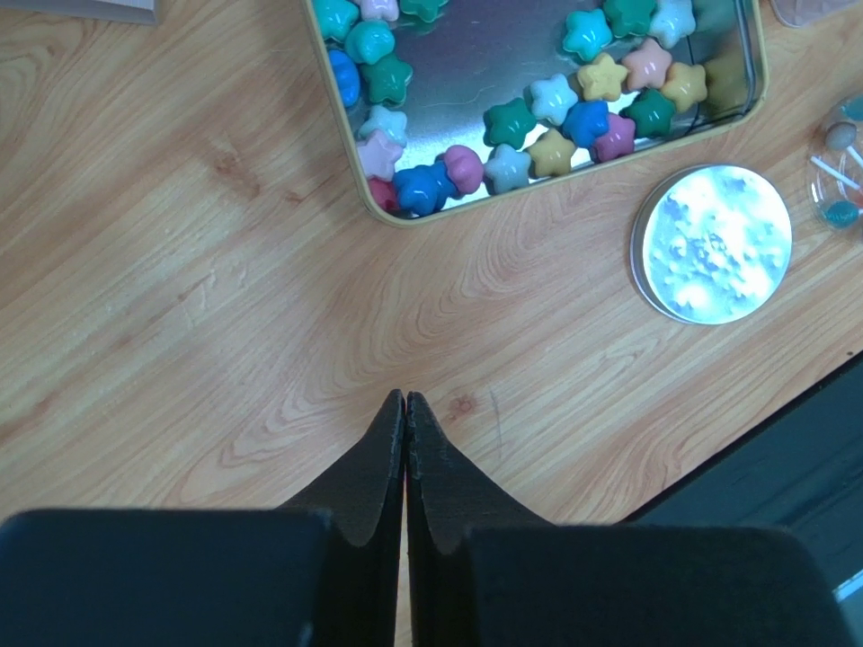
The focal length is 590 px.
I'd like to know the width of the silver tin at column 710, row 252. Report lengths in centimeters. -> 8.7 centimeters
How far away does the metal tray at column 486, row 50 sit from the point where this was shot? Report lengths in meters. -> 0.285 meters
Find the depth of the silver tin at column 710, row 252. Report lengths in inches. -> 12.1 inches
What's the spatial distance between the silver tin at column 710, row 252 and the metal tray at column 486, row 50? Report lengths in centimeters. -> 15.7 centimeters
